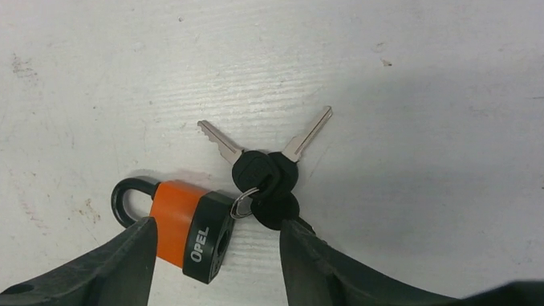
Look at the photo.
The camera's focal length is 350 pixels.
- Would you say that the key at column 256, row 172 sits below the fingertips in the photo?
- No.
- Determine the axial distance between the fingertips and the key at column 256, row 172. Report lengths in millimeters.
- About 34 mm, forward only.
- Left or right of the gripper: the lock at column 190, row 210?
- It's left for the lock at column 190, row 210.
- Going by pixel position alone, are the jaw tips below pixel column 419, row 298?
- No.
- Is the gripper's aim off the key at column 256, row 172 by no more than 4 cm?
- yes
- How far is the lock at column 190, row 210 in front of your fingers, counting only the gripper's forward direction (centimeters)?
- Something like 2.2 cm.
